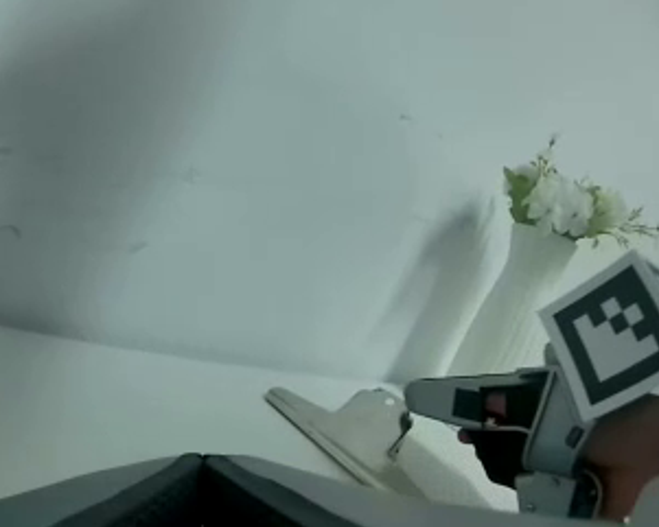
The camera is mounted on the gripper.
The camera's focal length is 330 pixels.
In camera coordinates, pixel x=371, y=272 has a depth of 40.2 cm.
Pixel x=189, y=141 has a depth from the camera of 28.2 cm.
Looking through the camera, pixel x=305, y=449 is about 24.8 cm away.
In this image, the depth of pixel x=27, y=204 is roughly 21.9 cm.
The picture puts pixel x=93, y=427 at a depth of 16.6 cm.
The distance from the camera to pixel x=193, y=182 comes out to 29.2 cm.
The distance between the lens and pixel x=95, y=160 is 24.4 cm.
